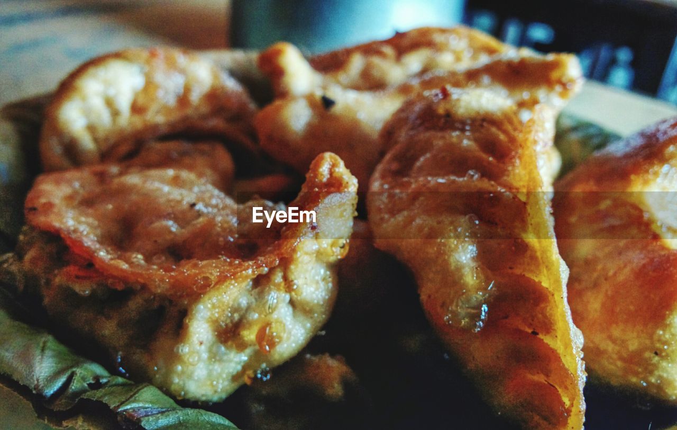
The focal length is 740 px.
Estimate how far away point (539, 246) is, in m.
0.148
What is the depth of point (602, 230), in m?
0.175
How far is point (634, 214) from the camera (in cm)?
17.0
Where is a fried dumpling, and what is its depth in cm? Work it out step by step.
Pixel: (185, 268)
Edge pixels: (17, 251), (334, 281)
Size in the image = √((334 − 17)² + (281 − 251)²) = 318 px
True size ≈ 6.8 cm
Distance = focal length × true size ÷ size in the image = 740 × 6.8 ÷ 318 = 15.8 cm
